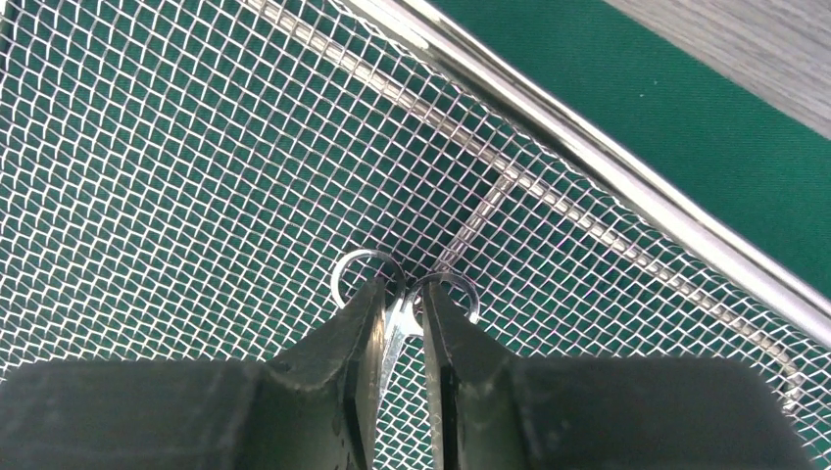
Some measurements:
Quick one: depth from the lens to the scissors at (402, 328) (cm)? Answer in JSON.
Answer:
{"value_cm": 15.8}
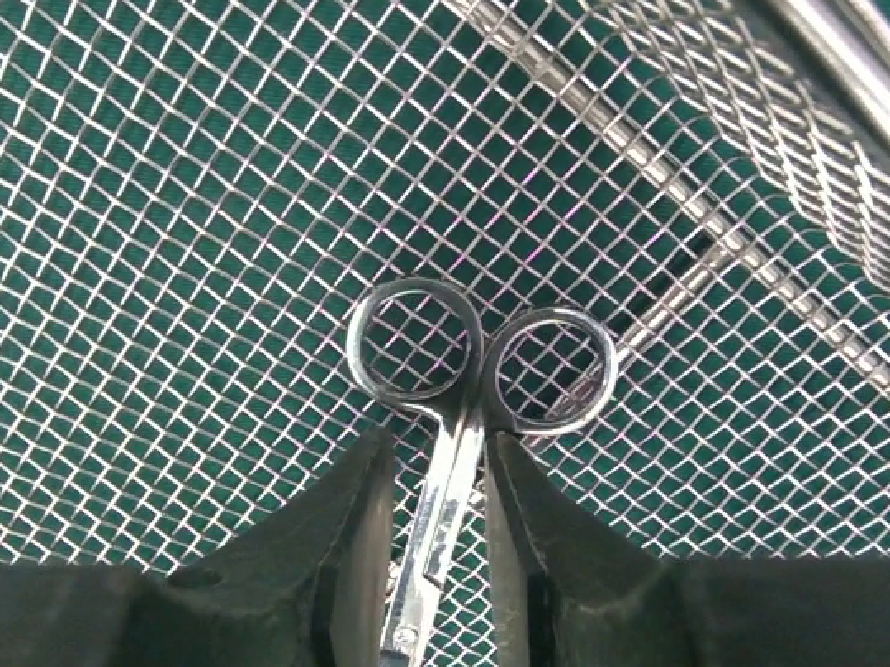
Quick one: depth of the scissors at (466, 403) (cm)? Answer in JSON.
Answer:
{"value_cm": 14.3}
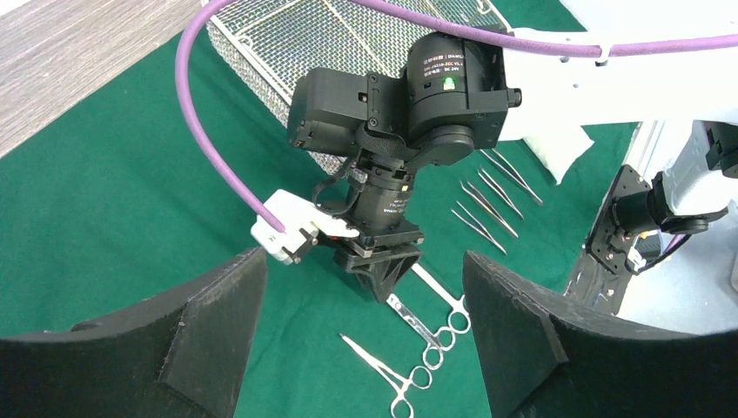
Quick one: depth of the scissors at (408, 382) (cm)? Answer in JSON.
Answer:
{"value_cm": 42.9}
